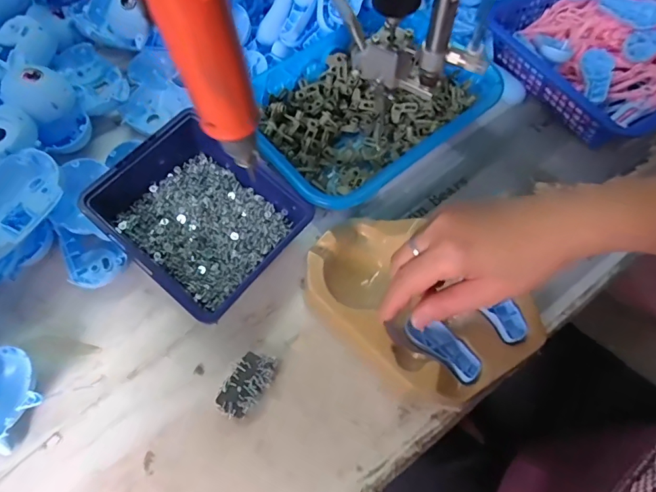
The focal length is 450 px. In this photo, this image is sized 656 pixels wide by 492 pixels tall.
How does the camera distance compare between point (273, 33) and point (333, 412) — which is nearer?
point (333, 412)

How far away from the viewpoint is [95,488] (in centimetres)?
35.7

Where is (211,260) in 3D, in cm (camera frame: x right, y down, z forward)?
(-11.1, 1.3, 41.9)

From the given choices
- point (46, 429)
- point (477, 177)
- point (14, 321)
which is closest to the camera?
point (46, 429)

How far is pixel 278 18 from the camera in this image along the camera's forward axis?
50.7cm

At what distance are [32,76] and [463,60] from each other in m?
0.418

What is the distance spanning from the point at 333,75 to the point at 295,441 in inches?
14.71

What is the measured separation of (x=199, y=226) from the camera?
0.426 metres

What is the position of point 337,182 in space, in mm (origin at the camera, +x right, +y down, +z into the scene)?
(8, -68, 468)

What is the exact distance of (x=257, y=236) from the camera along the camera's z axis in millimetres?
431

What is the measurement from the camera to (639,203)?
30.2 centimetres

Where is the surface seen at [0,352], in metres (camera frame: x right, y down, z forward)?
(-0.277, 0.089, 0.366)

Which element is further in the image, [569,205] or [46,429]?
[46,429]

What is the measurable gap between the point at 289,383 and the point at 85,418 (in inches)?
6.90

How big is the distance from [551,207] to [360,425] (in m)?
0.226

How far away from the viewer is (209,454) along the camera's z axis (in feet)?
1.222

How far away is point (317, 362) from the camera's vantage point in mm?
406

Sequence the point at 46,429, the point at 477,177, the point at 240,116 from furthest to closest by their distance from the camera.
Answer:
the point at 477,177 → the point at 46,429 → the point at 240,116

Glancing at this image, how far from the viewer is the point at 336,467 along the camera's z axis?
37.4cm

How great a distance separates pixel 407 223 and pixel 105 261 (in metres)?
0.291

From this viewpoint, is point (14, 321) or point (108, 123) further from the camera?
point (108, 123)

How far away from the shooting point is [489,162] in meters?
0.504

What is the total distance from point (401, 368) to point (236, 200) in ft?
0.724
